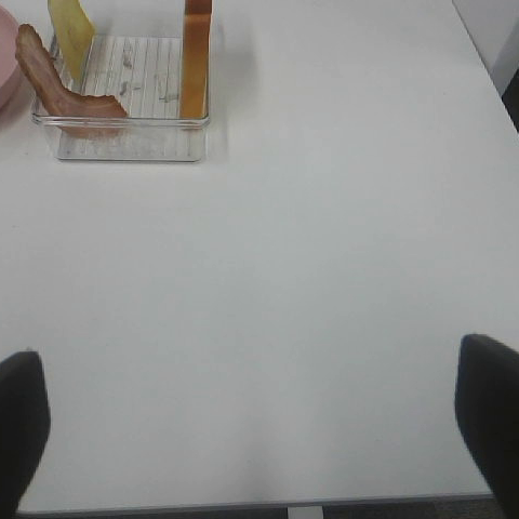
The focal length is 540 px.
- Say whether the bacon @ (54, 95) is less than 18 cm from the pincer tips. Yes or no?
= no
